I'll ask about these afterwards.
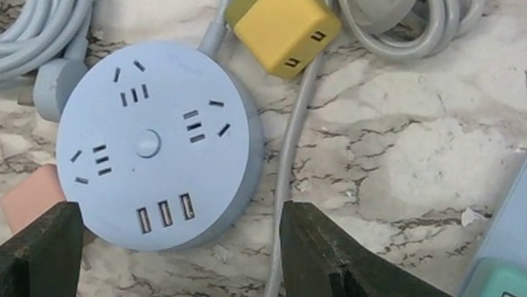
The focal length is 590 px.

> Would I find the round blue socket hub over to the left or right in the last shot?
Left
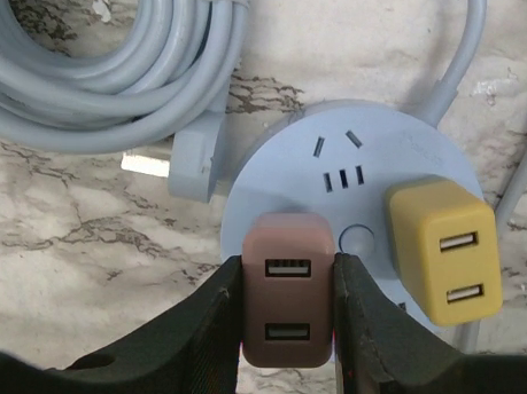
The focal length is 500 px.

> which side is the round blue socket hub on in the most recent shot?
Right
